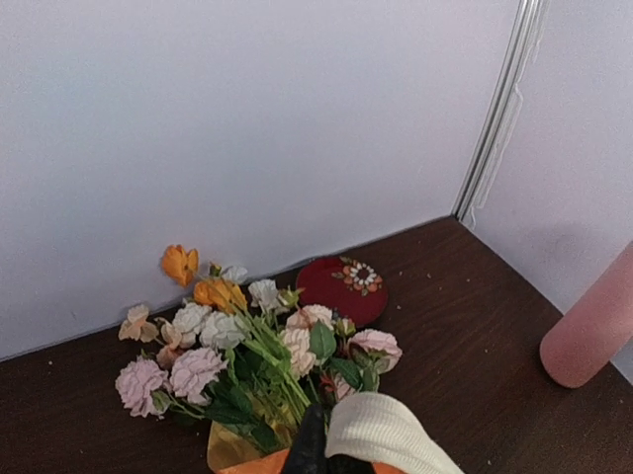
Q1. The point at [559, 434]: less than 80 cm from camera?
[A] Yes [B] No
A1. A

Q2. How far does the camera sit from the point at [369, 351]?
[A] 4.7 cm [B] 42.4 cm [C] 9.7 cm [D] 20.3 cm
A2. B

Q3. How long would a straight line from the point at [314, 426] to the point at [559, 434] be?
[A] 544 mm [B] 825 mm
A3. A

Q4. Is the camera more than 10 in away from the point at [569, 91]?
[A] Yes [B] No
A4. A

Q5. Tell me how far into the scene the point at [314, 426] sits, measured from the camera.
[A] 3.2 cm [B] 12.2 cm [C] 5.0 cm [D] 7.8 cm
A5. D

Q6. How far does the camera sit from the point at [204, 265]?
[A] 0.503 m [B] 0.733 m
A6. A

